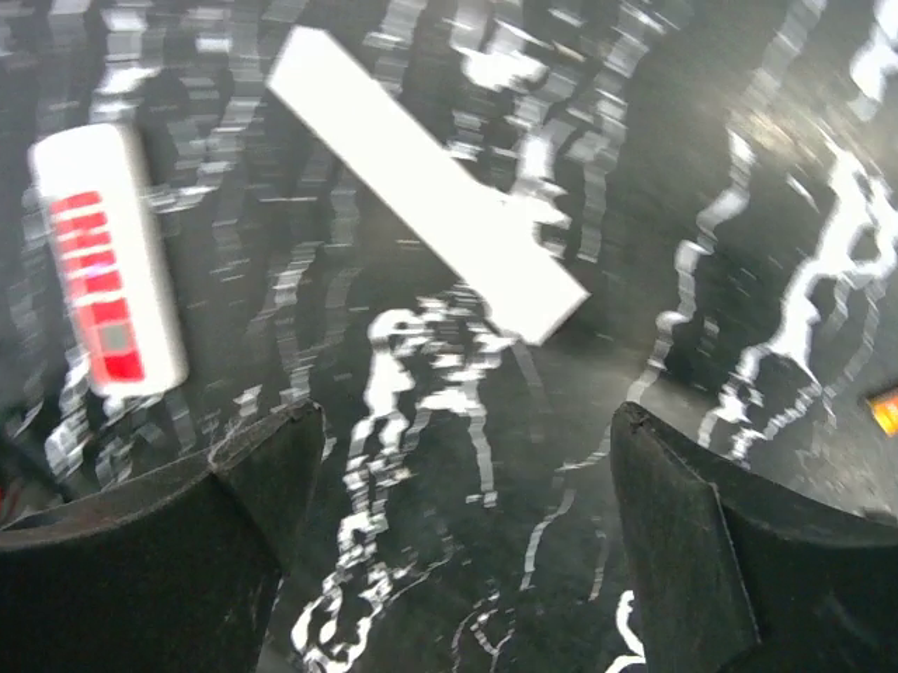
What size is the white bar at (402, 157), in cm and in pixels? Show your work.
True span ≈ 16.0 cm
Edges: (288, 38), (560, 322)
Apparent span = √((560 - 288)² + (322 - 38)²) = 393 px
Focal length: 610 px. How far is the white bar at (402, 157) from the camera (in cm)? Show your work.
Depth = focal length × true span / apparent span = 610 × 16.0 / 393 = 24.8 cm
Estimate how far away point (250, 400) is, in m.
0.299
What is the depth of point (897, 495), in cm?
19.0
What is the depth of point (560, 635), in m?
0.254
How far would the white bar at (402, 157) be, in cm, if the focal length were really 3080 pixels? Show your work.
Depth = focal length × true span / apparent span = 3080 × 16.0 / 393 = 125.4 cm
